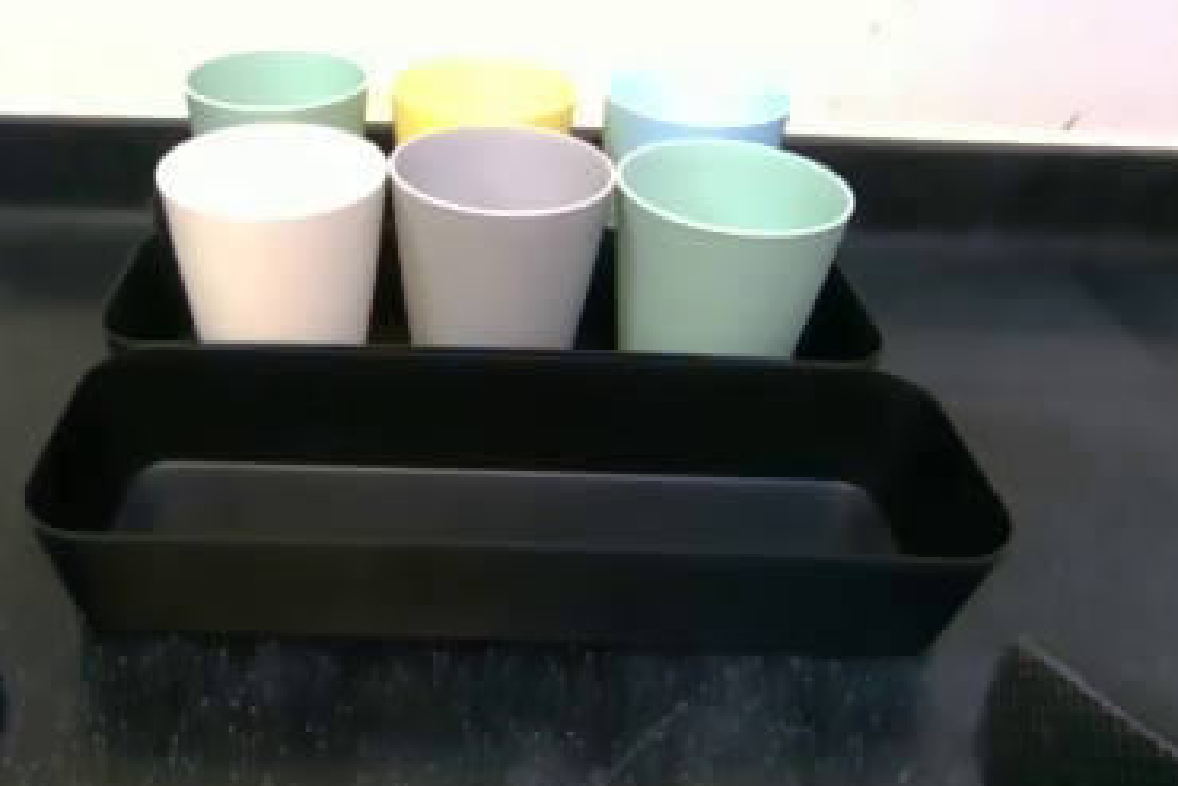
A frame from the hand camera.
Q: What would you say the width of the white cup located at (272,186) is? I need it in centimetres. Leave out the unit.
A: 7
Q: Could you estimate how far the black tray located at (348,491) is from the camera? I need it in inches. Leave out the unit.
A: 13
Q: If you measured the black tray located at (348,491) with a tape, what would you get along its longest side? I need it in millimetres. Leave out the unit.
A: 267
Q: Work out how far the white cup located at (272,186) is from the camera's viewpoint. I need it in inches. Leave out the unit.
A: 14
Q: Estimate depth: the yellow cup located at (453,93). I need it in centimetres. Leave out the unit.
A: 46
